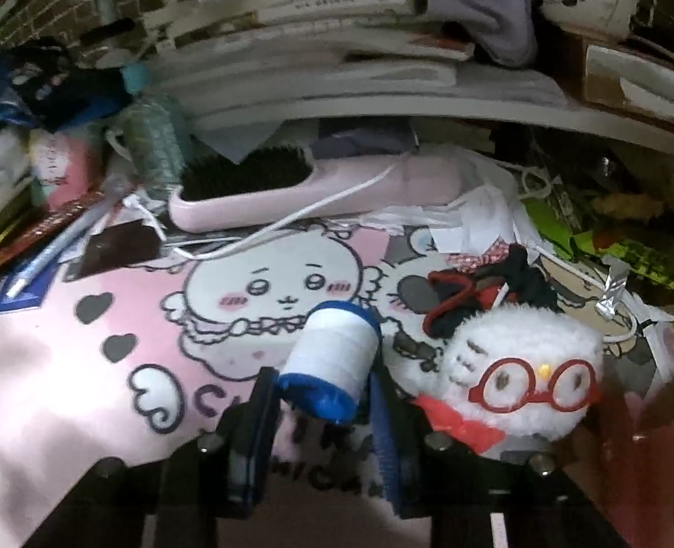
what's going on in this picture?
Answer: a gripper is over a cluttered desk with a pink cartoon mat, with a white and blue spool between its jaws and a hairbrush, a plush toy and other odds and ends around it.
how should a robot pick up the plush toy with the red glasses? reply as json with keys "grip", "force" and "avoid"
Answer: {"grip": "around the soft white body", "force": "gentle", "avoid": "pulling on the red glasses"}
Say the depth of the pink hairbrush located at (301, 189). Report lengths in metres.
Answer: 0.207 meters
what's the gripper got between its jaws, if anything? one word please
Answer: spool
